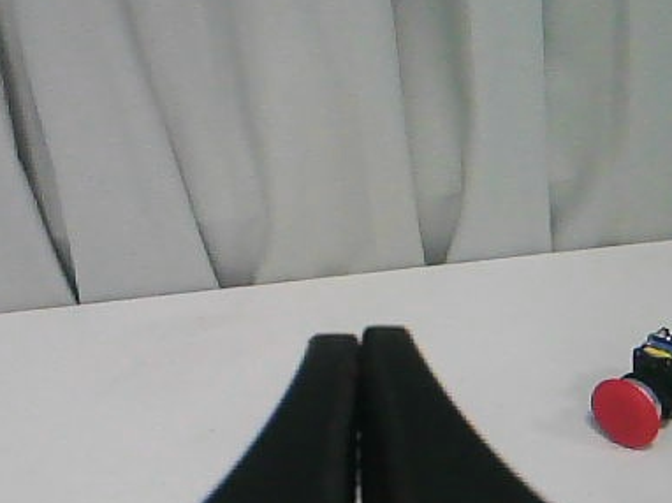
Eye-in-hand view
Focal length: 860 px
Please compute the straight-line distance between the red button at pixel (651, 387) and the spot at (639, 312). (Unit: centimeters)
I'd say 15.5 centimeters.
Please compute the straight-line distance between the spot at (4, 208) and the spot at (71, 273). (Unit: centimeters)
I'd say 7.6 centimeters.
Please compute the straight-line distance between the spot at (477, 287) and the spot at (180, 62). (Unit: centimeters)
I'd say 28.8 centimeters.
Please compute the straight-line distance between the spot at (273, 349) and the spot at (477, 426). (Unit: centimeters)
I'd say 18.2 centimeters.
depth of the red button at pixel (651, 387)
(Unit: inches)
The red button at pixel (651, 387) sits about 18.8 inches away.
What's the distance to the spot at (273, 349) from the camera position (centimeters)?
I'd estimate 64.7 centimeters.
